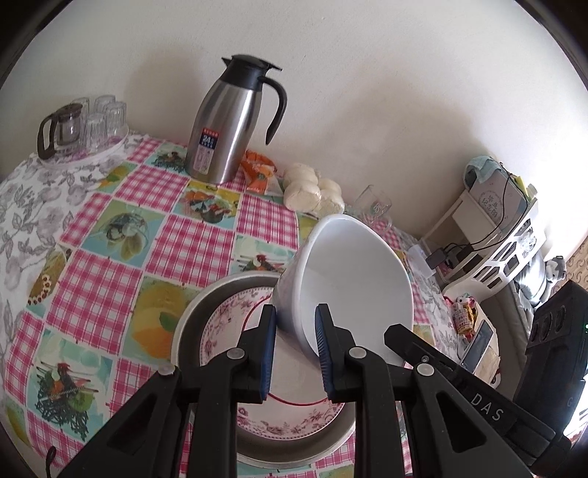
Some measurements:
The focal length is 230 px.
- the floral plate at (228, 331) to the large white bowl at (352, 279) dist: 14.9 cm.
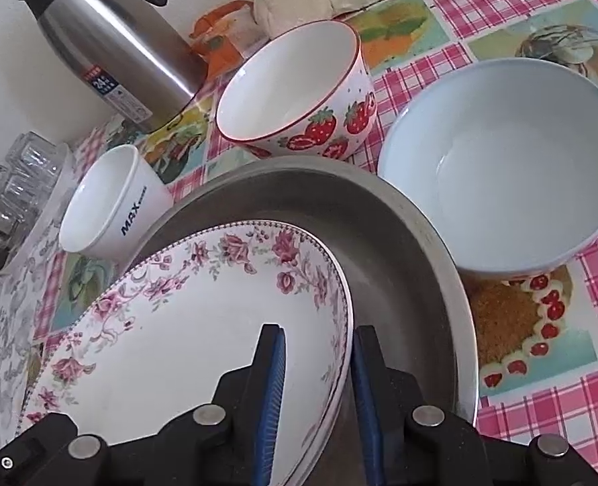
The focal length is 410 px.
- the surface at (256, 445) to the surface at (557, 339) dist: 14.8 cm.
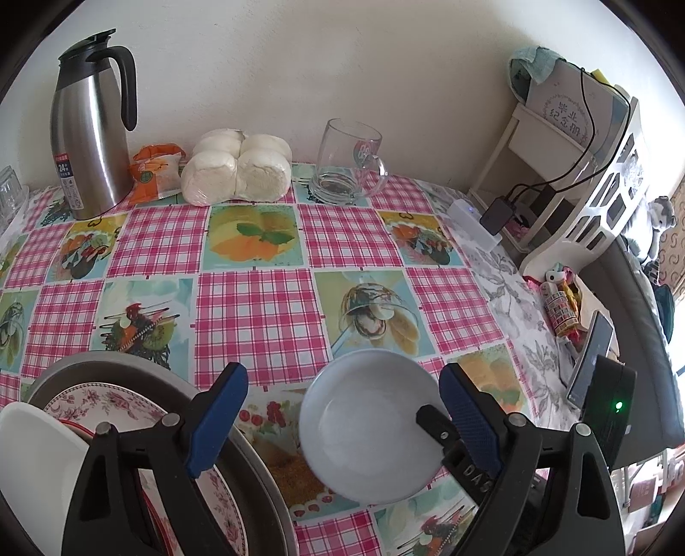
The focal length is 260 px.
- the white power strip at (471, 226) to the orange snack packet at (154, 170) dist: 52.6 cm.
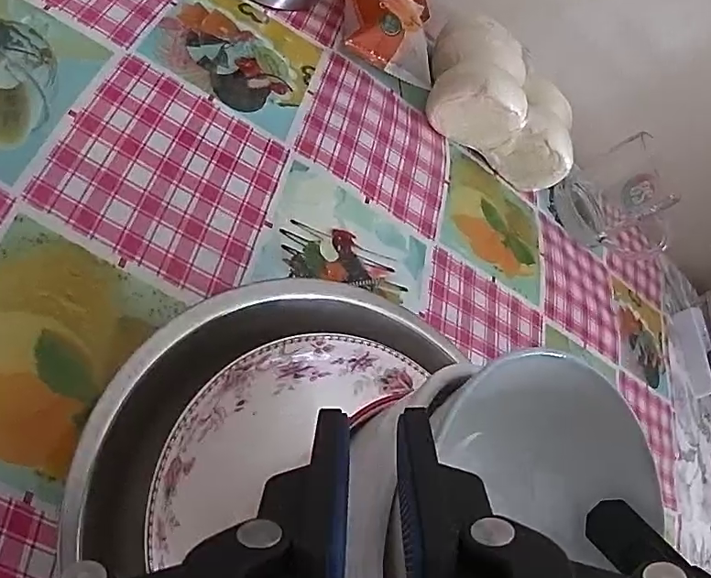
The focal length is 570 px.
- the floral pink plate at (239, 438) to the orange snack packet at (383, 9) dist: 34.7 cm.
